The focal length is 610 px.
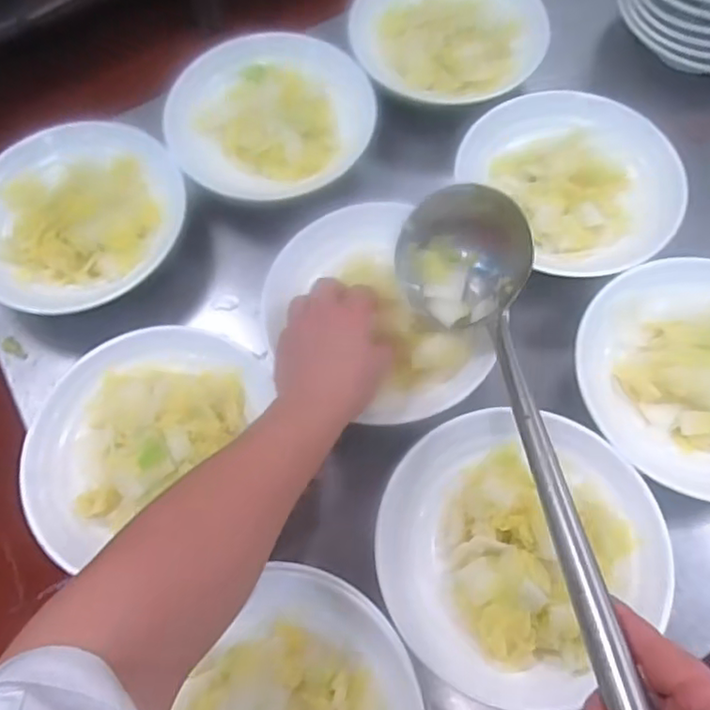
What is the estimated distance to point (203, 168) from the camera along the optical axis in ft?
2.056

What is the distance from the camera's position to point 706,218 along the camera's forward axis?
67.9 centimetres

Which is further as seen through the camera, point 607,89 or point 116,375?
point 607,89

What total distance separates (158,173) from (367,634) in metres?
0.476

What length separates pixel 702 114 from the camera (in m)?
0.715

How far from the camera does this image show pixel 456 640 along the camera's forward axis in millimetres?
475

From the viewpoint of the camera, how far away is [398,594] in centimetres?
48.1

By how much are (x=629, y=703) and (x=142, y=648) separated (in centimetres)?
24.2

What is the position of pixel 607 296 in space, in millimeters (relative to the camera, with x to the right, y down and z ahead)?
(226, -53, 547)

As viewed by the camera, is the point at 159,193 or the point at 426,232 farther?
the point at 159,193

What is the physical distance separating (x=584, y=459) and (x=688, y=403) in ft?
0.368

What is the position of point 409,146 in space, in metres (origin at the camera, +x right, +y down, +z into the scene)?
(0.063, -0.237, 0.695)

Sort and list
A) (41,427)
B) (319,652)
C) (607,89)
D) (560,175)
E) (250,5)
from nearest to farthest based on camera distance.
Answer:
1. (319,652)
2. (41,427)
3. (560,175)
4. (607,89)
5. (250,5)

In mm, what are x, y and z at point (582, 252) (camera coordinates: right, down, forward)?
(225, -102, 603)

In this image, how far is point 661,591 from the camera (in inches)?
18.10

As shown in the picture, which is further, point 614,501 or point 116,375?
point 116,375

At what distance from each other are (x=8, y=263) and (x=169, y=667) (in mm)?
465

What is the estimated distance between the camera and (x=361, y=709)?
439 mm

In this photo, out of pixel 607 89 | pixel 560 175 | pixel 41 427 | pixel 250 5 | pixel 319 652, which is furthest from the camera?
pixel 250 5

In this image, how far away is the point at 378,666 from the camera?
0.441 m

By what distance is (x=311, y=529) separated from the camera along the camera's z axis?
54.5 cm

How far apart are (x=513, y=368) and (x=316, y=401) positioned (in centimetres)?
14.8

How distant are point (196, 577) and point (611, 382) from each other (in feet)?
1.321
